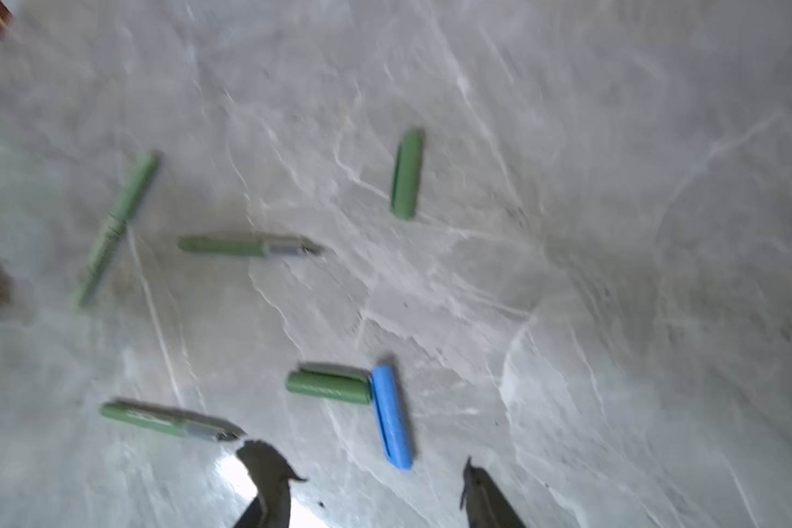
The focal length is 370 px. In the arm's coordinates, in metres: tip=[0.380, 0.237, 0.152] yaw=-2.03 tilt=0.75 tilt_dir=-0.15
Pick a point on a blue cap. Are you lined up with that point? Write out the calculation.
Blue cap: at (392, 409)
Where the gripper would land, going straight down: (430, 426)
Offset right in the image ≈ -0.021 m
Offset up in the image ≈ 0.009 m
Image right, in the arm's axes = (cos(yaw), sin(yaw)) = (cos(-2.03), sin(-2.03)) = (-0.443, -0.896)
Image up, in the arm's axes = (-sin(yaw), cos(yaw)) = (0.896, -0.443)
Move = offset right × image right + offset up × image up = -0.021 × (-0.443, -0.896) + 0.009 × (0.896, -0.443) = (0.017, 0.015) m
New position = tip + move = (0.380, 0.237) + (0.017, 0.015) = (0.397, 0.252) m
Length of the move = √(0.017² + 0.015²) = 0.023 m
Lined up (within 0.02 m)? 0.023 ≥ 0.02, so no
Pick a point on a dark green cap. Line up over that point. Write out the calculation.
Dark green cap: at (330, 387)
Where the gripper would land, going straight down: (430, 426)
Offset right in the image ≈ -0.063 m
Offset up in the image ≈ 0.021 m
Image right, in the arm's axes = (cos(yaw), sin(yaw)) = (cos(-2.03), sin(-2.03)) = (-0.443, -0.896)
Image up, in the arm's axes = (-sin(yaw), cos(yaw)) = (0.896, -0.443)
Move = offset right × image right + offset up × image up = -0.063 × (-0.443, -0.896) + 0.021 × (0.896, -0.443) = (0.047, 0.047) m
New position = tip + move = (0.380, 0.237) + (0.047, 0.047) = (0.427, 0.284) m
Length of the move = √(0.047² + 0.047²) = 0.066 m
Already lined up (within 0.02 m)? 0.066 ≥ 0.02, so no
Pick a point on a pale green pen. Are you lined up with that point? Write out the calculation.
Pale green pen: at (118, 223)
Where the gripper would land, going straight down: (430, 426)
Offset right in the image ≈ -0.261 m
Offset up in the image ≈ 0.149 m
Image right, in the arm's axes = (cos(yaw), sin(yaw)) = (cos(-2.03), sin(-2.03)) = (-0.443, -0.896)
Image up, in the arm's axes = (-sin(yaw), cos(yaw)) = (0.896, -0.443)
Move = offset right × image right + offset up × image up = -0.261 × (-0.443, -0.896) + 0.149 × (0.896, -0.443) = (0.249, 0.168) m
New position = tip + move = (0.380, 0.237) + (0.249, 0.168) = (0.629, 0.405) m
Length of the move = √(0.249² + 0.168²) = 0.300 m
Lined up (within 0.02 m)? 0.300 ≥ 0.02, so no
